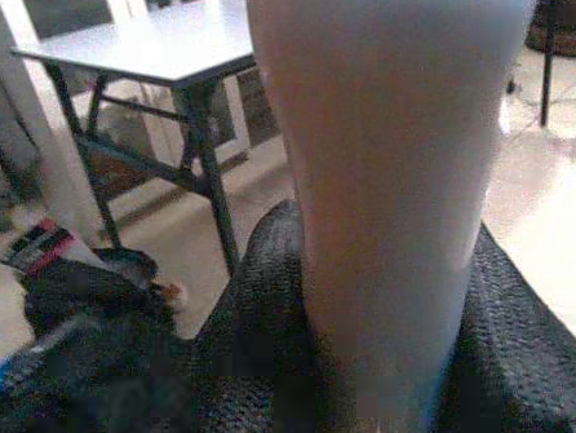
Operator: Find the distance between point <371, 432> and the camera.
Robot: The depth is 2.7 in.
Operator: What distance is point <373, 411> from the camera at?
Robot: Roughly 2.7 in from the viewpoint.
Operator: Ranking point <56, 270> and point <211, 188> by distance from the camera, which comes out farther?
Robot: The farther one is point <56, 270>.
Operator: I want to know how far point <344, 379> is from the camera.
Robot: Its depth is about 2.6 in.
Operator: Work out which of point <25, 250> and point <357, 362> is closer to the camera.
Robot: Point <357, 362> is nearer the lens.
